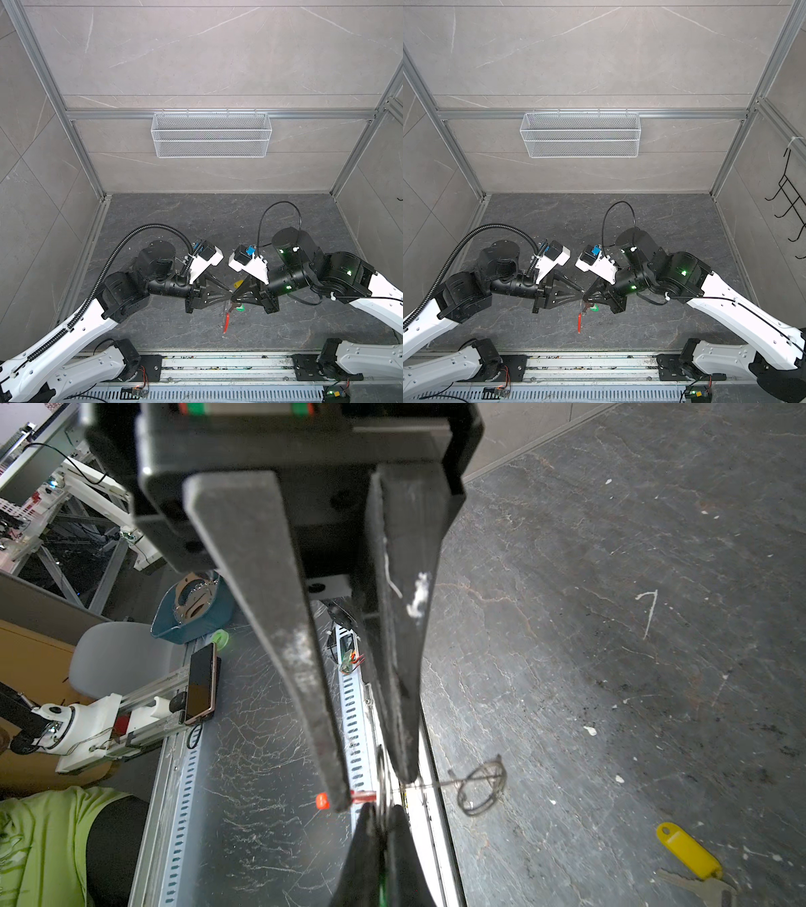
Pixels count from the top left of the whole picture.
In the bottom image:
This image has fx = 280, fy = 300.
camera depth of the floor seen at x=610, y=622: 15 inches
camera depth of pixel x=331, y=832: 16 inches
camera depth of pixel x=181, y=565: 4 inches
